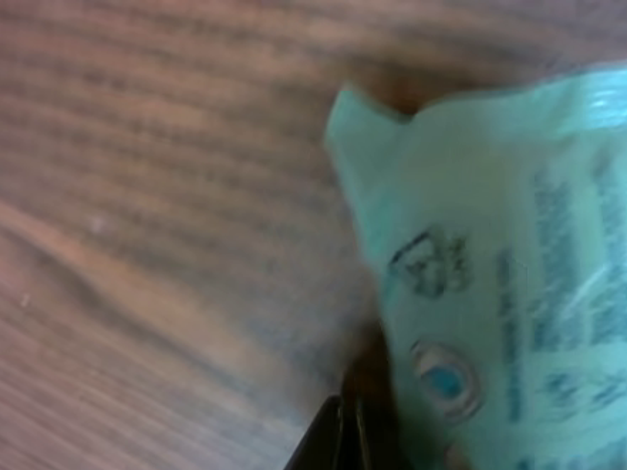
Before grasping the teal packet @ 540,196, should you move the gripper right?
yes
